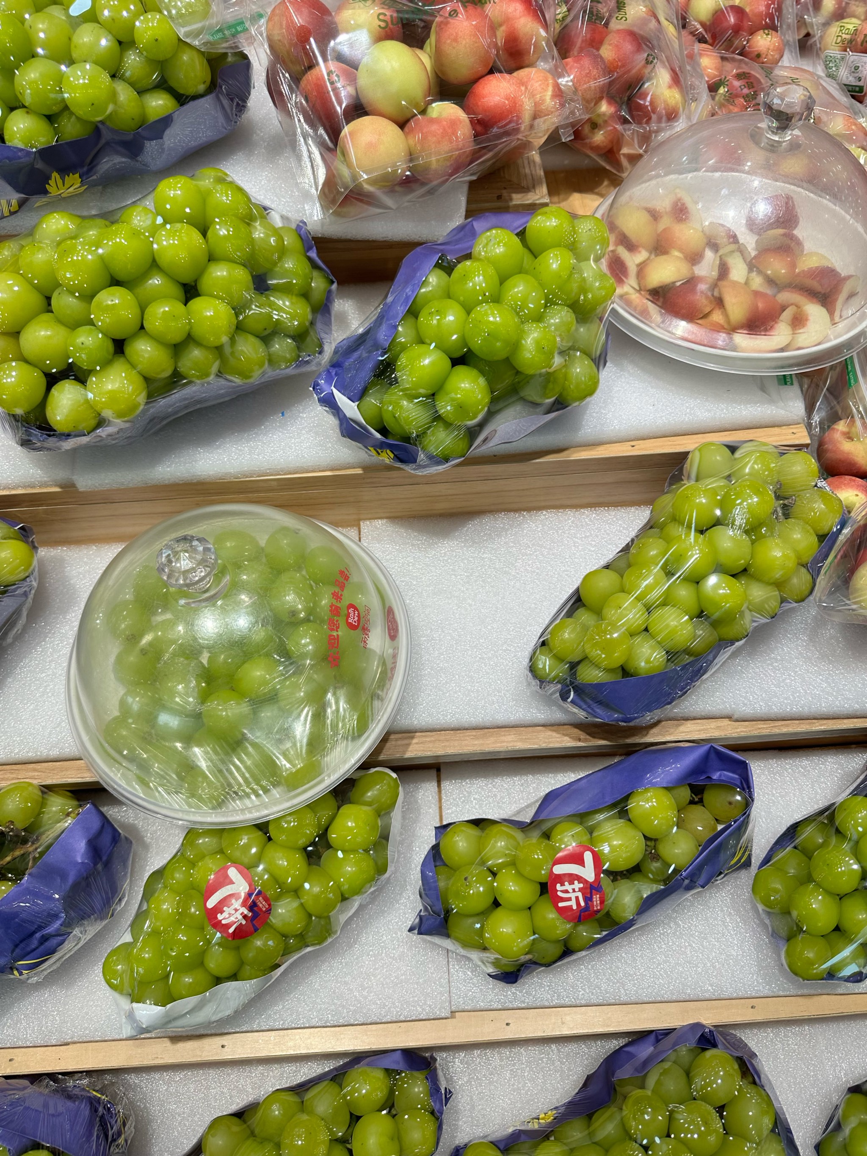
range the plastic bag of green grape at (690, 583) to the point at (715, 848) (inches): 6.7
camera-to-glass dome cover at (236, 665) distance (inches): 24.3
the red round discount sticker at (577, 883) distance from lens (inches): 25.7
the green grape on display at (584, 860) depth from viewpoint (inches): 25.9
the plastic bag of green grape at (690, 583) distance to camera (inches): 27.0
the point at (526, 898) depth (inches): 25.9
